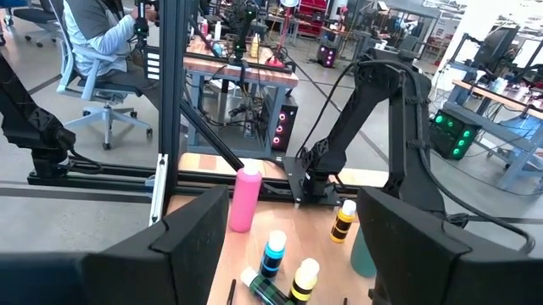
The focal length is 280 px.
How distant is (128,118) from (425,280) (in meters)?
2.689

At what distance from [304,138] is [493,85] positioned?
2.242m

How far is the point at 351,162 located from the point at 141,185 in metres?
2.421

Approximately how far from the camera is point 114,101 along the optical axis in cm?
209.4

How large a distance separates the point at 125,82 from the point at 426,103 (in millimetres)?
2037

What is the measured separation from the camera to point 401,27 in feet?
18.107

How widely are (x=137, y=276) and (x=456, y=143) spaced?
388.4 cm

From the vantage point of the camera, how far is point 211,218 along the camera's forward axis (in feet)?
0.277

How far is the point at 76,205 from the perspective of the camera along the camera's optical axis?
1.613m

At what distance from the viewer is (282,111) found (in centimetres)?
237.5

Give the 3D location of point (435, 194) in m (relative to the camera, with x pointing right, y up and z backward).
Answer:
(0.210, -0.056, -0.348)

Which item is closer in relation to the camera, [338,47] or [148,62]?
[148,62]

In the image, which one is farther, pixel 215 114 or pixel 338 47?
pixel 338 47

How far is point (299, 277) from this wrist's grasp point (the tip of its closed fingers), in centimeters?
36.5

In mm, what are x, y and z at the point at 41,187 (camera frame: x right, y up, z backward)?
(-1404, -230, -1677)

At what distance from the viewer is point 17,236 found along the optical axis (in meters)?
1.369

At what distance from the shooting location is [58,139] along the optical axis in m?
0.554

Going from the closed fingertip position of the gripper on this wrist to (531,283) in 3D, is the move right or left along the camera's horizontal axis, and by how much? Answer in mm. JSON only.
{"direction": "right", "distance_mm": 31}

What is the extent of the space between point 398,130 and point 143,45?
178.8 cm

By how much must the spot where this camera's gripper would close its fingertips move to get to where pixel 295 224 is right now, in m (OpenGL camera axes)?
(0.048, -0.152, -0.523)

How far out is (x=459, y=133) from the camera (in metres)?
3.204

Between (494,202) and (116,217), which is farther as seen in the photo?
(494,202)

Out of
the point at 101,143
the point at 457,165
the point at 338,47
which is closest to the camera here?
the point at 101,143

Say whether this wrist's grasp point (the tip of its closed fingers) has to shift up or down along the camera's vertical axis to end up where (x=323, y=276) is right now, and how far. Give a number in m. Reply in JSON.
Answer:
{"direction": "down", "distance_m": 0.223}

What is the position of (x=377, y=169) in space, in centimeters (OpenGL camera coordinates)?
(107.2, -18.8, -276.3)

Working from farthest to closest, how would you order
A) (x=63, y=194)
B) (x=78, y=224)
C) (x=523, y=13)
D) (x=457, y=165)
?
(x=523, y=13) > (x=457, y=165) > (x=63, y=194) > (x=78, y=224)

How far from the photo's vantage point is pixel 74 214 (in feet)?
5.078
